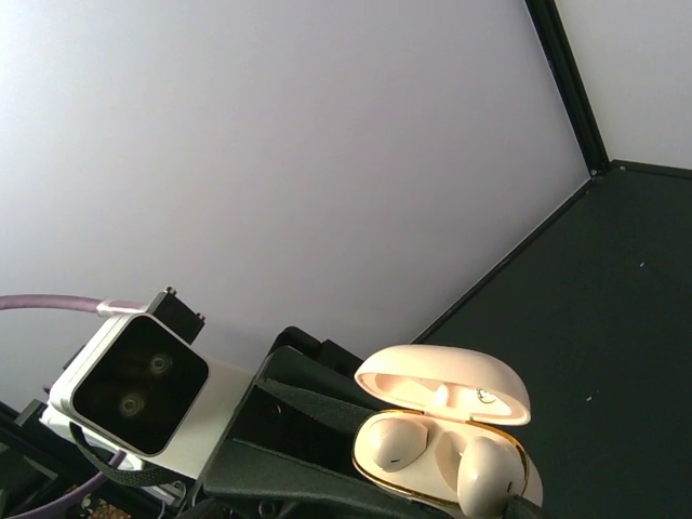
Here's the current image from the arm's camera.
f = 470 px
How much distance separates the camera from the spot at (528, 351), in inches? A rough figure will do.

Roughly 26 inches.

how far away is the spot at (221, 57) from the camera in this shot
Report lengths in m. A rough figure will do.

Approximately 0.61 meters.

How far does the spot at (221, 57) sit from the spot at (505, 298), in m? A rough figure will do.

Estimated: 0.56 meters.

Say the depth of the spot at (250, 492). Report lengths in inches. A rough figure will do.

About 6 inches from the camera.

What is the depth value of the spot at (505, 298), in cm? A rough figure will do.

Around 76 centimeters.

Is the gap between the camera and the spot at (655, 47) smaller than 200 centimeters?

Yes

